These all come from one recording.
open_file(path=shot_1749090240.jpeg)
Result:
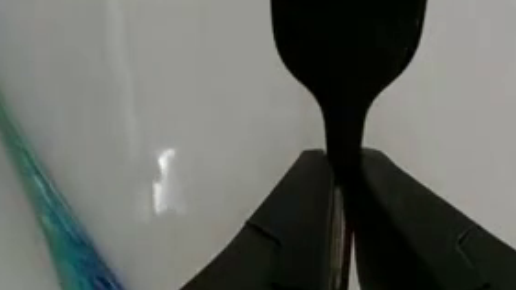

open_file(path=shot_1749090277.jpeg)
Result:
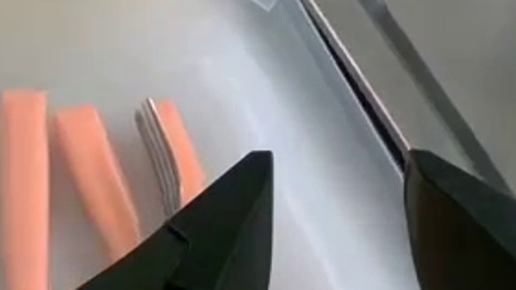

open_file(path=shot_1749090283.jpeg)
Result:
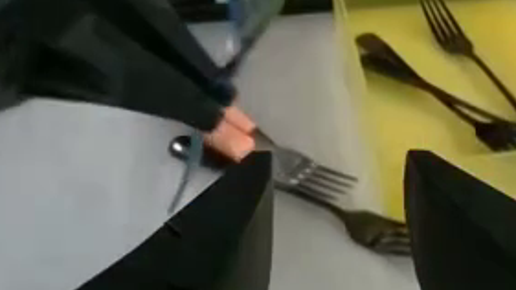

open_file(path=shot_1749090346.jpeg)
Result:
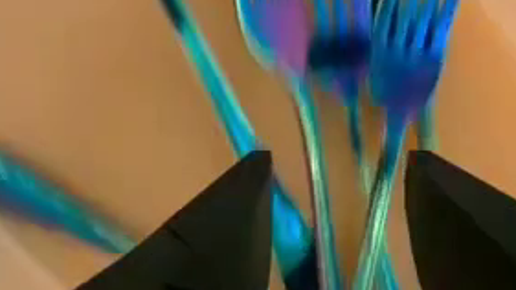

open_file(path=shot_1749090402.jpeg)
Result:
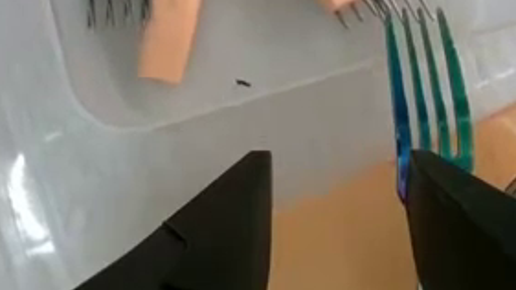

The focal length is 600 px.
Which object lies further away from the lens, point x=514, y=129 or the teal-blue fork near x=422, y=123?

point x=514, y=129

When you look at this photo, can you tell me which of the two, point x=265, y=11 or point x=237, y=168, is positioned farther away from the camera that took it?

point x=265, y=11

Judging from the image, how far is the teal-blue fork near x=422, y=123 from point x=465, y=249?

109mm

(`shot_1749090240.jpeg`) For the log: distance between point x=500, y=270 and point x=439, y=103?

178mm

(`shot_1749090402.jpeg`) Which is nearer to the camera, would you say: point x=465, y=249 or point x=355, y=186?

point x=465, y=249

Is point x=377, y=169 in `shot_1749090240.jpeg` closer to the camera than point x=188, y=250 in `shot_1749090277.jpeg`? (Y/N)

N

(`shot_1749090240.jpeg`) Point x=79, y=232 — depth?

228mm

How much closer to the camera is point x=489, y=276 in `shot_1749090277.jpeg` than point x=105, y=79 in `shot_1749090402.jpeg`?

169mm

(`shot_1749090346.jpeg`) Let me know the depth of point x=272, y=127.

194mm

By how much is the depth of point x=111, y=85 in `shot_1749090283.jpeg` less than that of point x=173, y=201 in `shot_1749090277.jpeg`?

49mm

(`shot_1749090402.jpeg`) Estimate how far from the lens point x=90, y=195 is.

244mm

